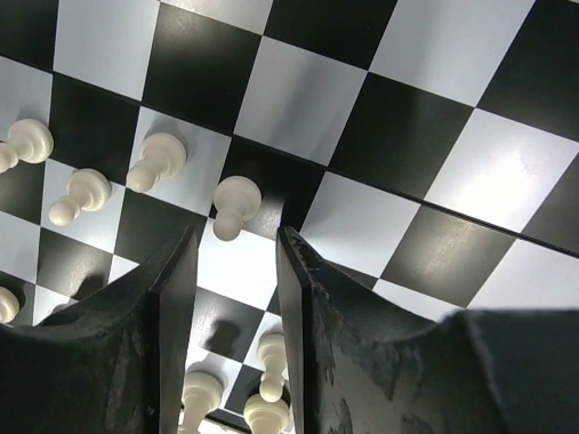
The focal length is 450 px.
### Is the Euclidean distance from the gripper fingertips to the white pawn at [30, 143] greater than 5 cm?
yes

### If the robot's other arm moved the board at [400, 86] into line with this gripper, toward which side of the image would it move it?
left

### If someone dragged the board at [400, 86] to the cream-white rook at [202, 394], would that drag bring the object closer to the camera or farther from it?
farther

### Keeping the board at [400, 86] where it is, which way must the cream-white rook be moved to reach it, right or left?
right

